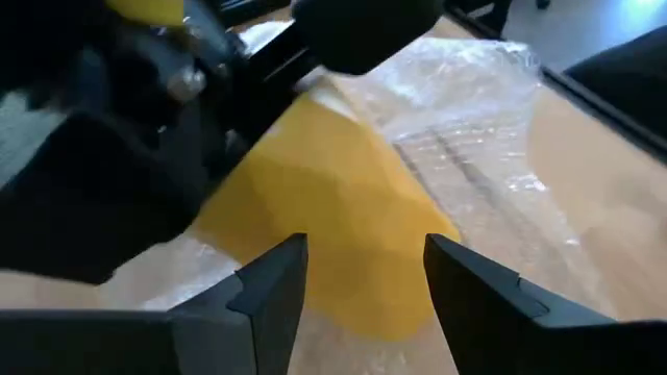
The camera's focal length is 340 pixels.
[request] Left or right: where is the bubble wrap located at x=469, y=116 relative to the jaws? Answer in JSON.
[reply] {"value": "right"}
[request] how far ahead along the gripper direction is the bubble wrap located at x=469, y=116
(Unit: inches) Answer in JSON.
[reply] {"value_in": 6.8}
